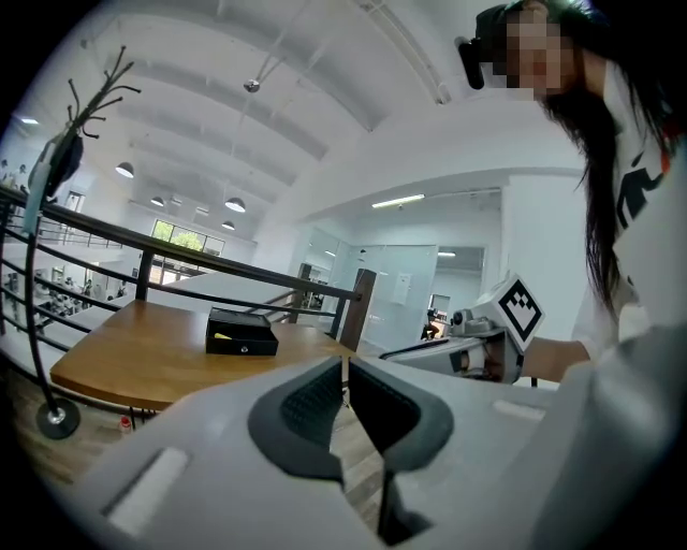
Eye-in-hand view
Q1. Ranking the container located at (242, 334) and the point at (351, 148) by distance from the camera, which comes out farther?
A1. the point at (351, 148)

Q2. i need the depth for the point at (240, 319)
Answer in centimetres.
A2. 58.9 centimetres

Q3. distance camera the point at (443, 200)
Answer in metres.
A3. 2.878 metres

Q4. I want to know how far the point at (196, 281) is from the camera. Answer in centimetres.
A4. 169.8 centimetres

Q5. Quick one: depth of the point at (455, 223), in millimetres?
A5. 2692 millimetres

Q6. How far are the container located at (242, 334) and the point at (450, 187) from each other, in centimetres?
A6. 187.1 centimetres

